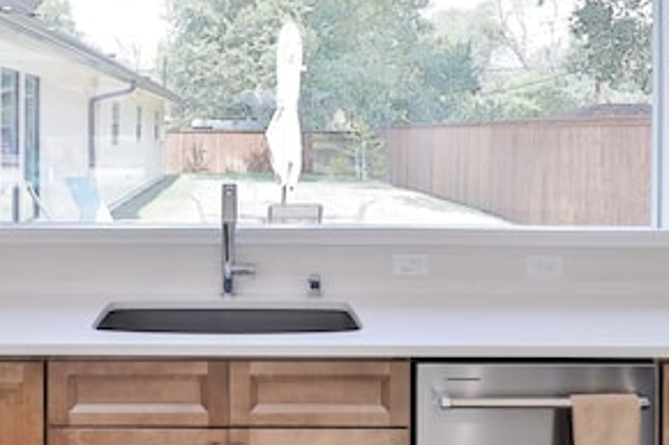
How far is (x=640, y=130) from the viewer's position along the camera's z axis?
9.37ft

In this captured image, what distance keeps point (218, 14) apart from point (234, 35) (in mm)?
90

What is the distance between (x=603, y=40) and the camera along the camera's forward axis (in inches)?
111

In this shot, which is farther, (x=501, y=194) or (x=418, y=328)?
(x=501, y=194)

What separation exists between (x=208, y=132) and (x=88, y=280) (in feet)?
2.10

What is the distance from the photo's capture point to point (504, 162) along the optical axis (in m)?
2.83

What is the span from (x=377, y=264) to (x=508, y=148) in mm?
608

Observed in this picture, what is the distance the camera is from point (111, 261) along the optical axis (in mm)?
2606

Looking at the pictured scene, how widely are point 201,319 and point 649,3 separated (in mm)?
1842

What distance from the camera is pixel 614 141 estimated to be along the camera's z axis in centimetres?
285

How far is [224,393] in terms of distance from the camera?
2.06 m

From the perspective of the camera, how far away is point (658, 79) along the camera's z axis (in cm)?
281

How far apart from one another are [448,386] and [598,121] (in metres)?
1.22

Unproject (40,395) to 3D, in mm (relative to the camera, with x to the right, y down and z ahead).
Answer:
(-742, 434, 1997)

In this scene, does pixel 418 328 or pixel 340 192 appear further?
pixel 340 192

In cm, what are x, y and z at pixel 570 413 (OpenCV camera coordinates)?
(57, 46, 215)

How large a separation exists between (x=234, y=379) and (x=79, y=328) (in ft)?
1.53

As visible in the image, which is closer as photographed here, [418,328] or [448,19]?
[418,328]

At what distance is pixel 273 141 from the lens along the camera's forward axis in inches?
108

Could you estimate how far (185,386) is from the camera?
6.73 ft

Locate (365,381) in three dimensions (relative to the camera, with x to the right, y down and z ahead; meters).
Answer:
(0.07, 0.39, 2.11)
